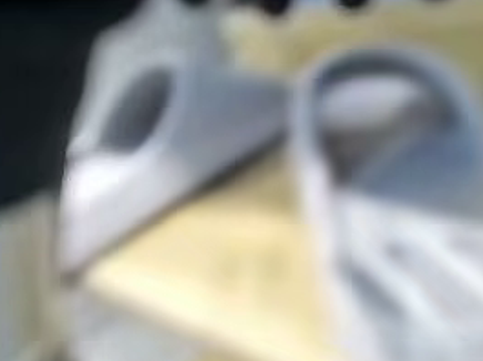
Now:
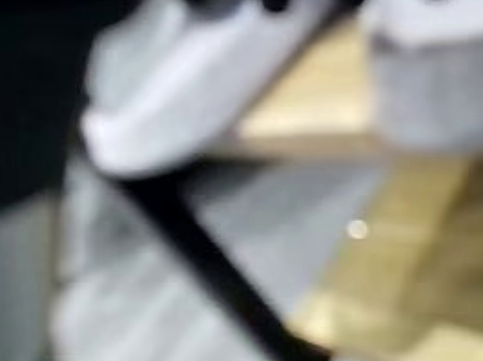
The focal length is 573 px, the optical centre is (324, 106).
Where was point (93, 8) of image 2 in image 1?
on the gripper
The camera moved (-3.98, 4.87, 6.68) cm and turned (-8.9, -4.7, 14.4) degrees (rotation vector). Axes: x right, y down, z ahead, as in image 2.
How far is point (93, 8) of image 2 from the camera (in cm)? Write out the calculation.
In image 1: it moves with the camera, so can't triangulate
Depth ≈ 6.5 cm
